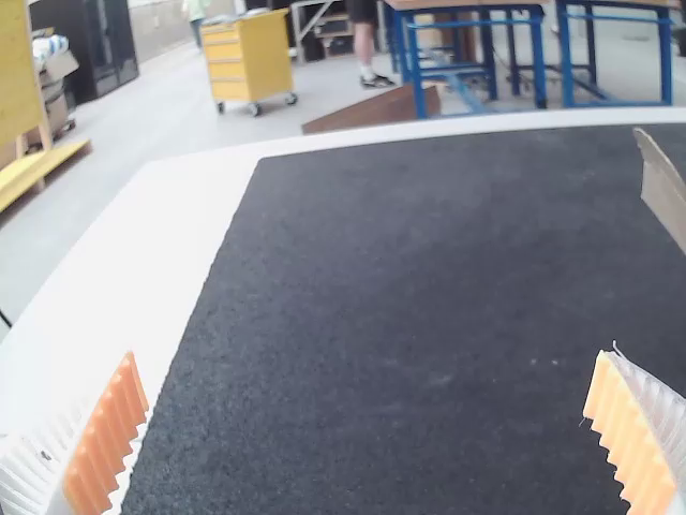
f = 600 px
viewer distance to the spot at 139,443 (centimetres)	38.8
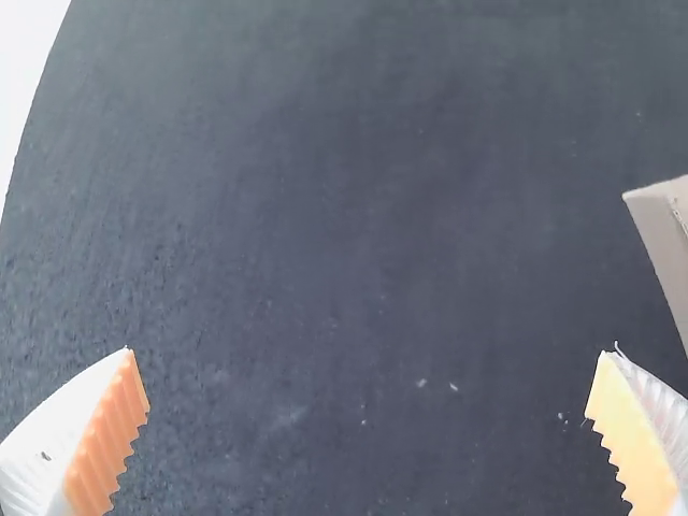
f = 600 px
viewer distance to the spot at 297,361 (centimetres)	31.1
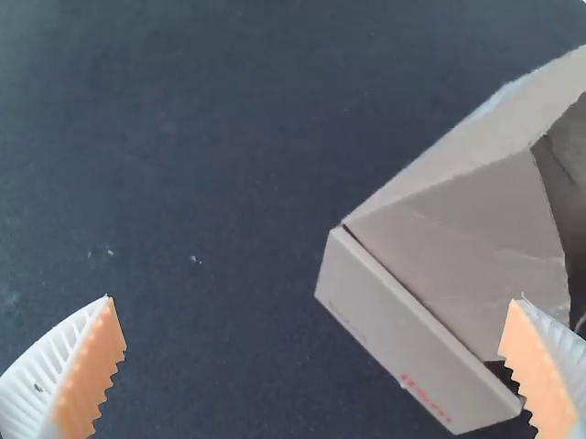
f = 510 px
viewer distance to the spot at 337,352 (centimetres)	30.4
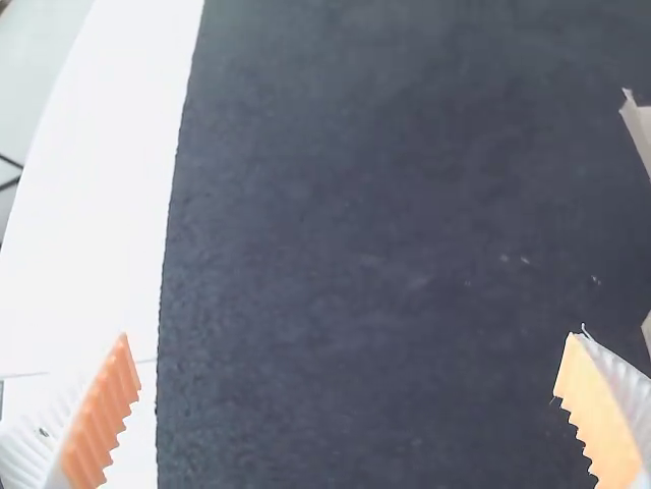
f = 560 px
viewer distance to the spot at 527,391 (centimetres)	36.7
